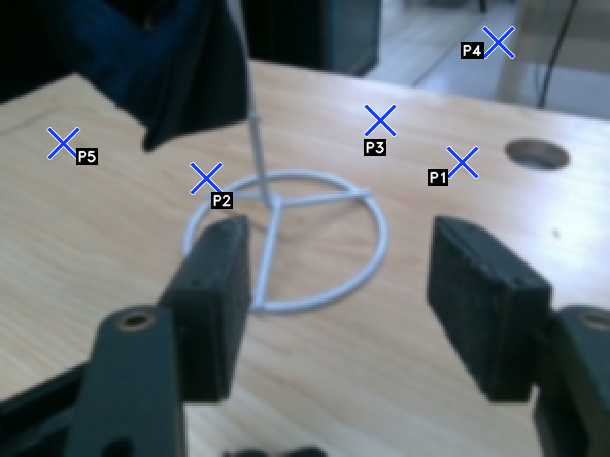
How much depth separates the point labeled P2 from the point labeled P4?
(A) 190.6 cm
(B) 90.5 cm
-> (A)
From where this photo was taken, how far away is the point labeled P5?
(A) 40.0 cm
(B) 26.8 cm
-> (A)
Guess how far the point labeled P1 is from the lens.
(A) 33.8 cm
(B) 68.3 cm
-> (A)
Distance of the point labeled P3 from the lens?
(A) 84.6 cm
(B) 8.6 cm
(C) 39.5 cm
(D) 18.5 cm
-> (C)
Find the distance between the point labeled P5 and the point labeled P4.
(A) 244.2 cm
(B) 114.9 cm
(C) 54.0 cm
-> (A)
